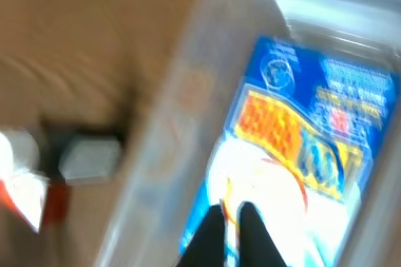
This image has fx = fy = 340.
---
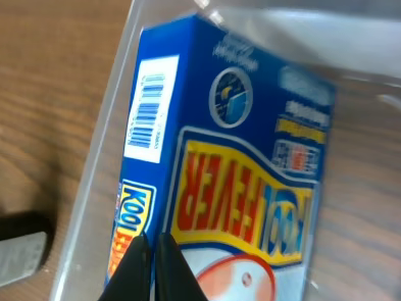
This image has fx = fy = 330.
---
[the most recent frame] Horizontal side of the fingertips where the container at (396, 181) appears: right
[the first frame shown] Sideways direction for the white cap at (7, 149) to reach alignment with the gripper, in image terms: right.
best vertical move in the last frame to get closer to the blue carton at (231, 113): up
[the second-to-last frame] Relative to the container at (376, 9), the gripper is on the left.
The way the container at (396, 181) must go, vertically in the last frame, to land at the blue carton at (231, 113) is up.
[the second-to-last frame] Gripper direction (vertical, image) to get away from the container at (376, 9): down.
